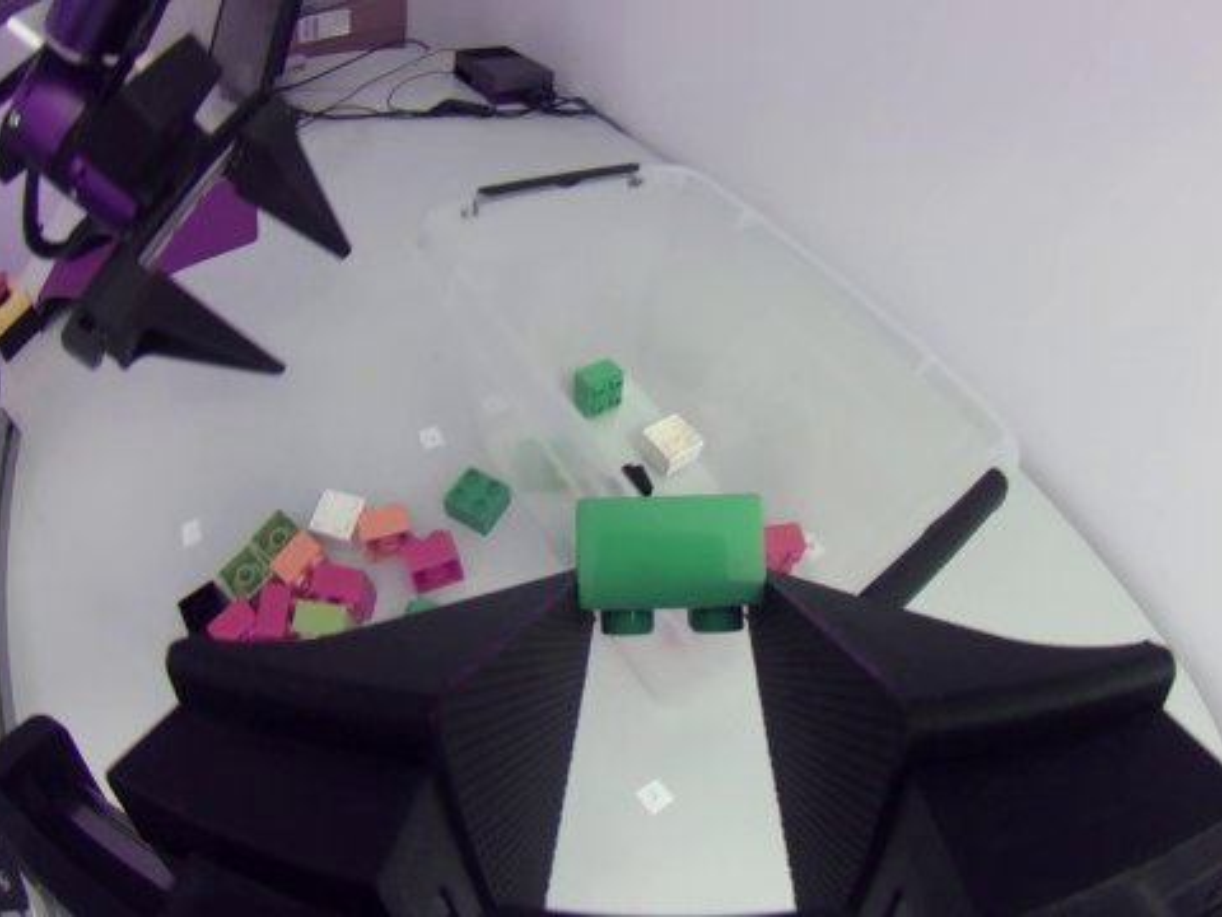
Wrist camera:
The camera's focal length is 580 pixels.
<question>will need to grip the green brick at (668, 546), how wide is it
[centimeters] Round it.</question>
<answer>2 cm</answer>
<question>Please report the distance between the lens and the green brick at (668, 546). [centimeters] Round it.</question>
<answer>10 cm</answer>
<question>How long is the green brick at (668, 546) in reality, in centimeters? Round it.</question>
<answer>3 cm</answer>
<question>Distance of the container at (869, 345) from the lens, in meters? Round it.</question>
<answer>0.29 m</answer>
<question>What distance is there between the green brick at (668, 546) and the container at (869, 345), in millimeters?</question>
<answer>232 mm</answer>
